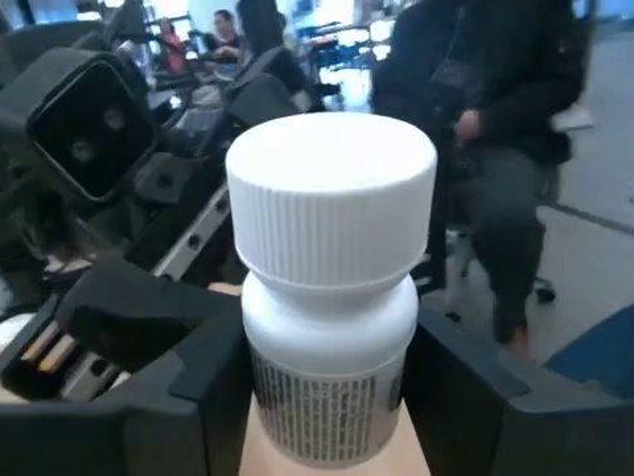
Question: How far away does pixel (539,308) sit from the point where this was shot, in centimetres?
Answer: 157.9

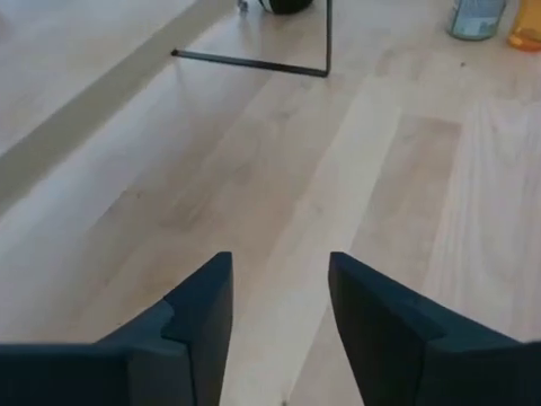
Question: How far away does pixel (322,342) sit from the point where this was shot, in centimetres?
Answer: 20.4

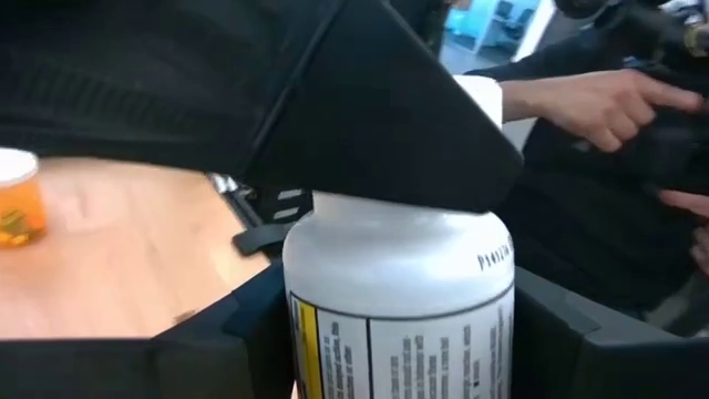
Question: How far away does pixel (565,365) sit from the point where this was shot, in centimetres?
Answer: 6.2

